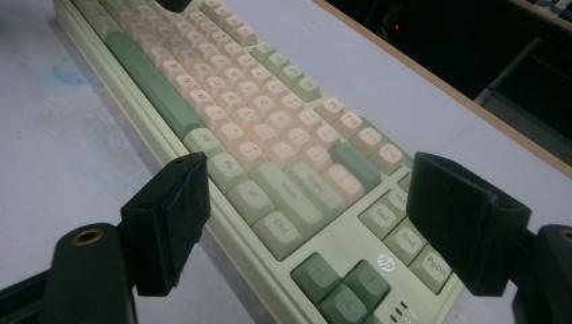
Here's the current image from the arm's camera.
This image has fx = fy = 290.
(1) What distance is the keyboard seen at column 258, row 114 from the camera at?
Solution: 0.210 m
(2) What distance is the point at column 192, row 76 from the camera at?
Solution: 0.220 m
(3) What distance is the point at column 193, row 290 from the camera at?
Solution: 0.144 m
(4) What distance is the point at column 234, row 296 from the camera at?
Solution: 0.148 m
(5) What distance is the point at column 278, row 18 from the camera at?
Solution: 0.415 m
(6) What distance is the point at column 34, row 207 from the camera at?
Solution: 0.148 m
